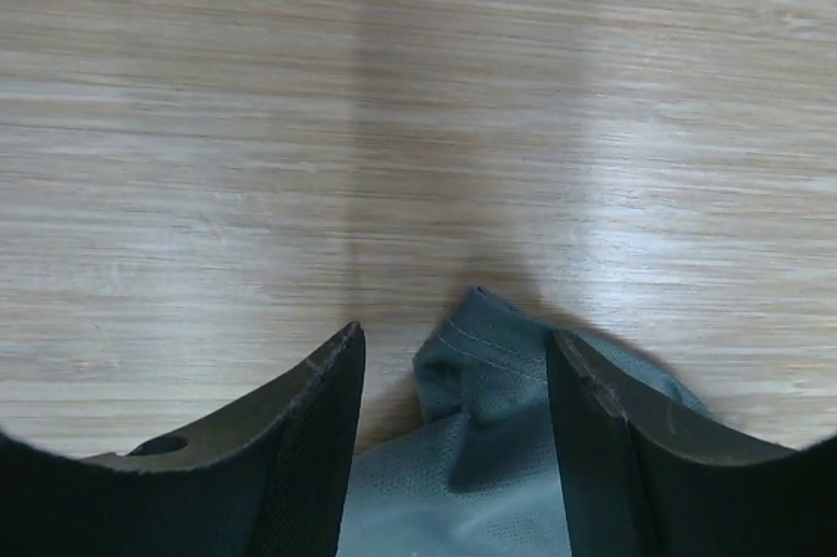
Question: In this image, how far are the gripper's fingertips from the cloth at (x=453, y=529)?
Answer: 6.2 cm

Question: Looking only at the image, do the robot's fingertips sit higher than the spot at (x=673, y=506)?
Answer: yes

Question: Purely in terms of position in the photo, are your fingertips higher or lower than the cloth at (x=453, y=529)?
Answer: higher

